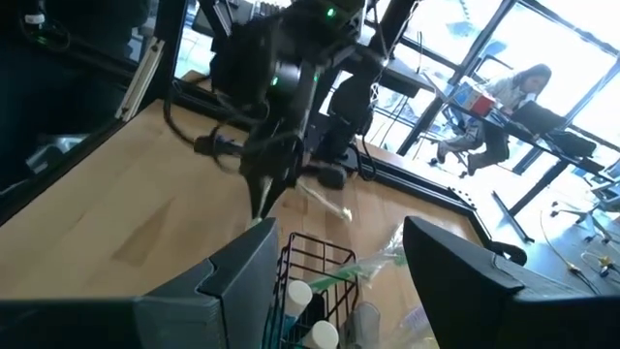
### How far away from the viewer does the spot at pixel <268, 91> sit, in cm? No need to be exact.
The depth is 29 cm.

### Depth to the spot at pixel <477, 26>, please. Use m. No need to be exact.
Depth: 3.26 m.

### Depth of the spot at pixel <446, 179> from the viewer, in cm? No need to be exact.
The camera is 81 cm from the spot at pixel <446, 179>.

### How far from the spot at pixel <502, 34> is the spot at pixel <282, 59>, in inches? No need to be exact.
151 in

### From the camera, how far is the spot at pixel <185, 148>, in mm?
Its depth is about 497 mm.

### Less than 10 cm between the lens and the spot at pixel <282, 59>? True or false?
False.

